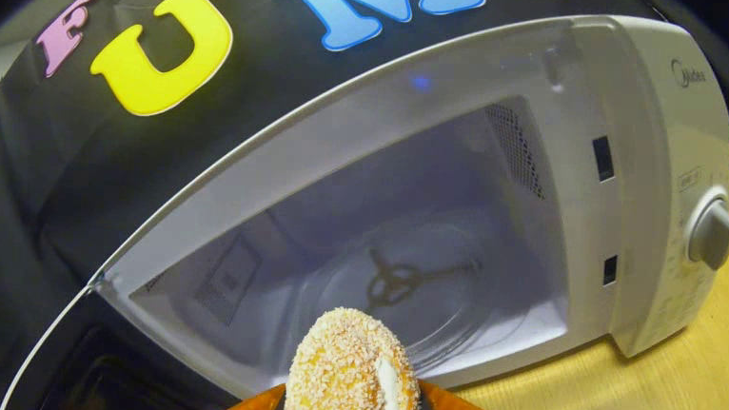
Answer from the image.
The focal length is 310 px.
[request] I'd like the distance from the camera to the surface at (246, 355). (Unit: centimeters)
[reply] The depth is 22.1 cm.
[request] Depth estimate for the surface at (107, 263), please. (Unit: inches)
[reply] 5.8 in, roughly.
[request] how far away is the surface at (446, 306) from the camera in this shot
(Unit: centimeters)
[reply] Estimated at 25.4 cm.
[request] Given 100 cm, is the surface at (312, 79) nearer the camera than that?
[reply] yes
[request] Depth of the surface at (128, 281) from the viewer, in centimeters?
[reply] That's 15.4 cm.
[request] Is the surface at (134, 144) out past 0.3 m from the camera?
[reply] yes
